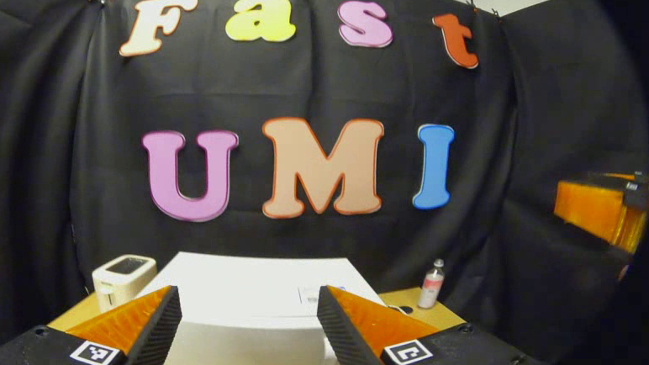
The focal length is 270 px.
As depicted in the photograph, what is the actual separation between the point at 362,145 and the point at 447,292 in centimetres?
77.2

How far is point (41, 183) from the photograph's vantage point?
467 millimetres

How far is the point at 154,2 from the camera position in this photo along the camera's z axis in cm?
66.4

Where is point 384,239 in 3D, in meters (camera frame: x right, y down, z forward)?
(0.191, 0.195, 0.801)

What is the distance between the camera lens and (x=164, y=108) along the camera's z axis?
67.2 centimetres

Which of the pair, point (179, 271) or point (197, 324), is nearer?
point (197, 324)

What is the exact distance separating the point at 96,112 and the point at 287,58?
66.8 cm

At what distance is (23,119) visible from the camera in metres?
0.375

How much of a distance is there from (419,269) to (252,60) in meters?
0.938

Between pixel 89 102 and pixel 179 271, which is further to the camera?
pixel 89 102

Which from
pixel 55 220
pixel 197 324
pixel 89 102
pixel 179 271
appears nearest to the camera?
pixel 197 324

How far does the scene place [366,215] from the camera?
2.519ft

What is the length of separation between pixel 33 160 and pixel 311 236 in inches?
34.99

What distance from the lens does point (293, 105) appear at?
722 mm

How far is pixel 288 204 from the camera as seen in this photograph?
0.716 m

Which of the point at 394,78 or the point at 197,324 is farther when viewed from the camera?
the point at 394,78

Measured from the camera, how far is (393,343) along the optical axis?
0.285 feet

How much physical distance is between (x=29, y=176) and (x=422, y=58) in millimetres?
1320

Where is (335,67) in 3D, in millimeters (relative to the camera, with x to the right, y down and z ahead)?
(51, -378, 731)

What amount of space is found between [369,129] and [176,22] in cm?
77.5

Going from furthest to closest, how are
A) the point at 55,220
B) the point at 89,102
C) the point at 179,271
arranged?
the point at 89,102 > the point at 55,220 > the point at 179,271

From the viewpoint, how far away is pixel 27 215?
404 mm

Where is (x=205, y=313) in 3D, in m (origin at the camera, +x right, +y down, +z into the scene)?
(-0.156, 0.219, 0.318)
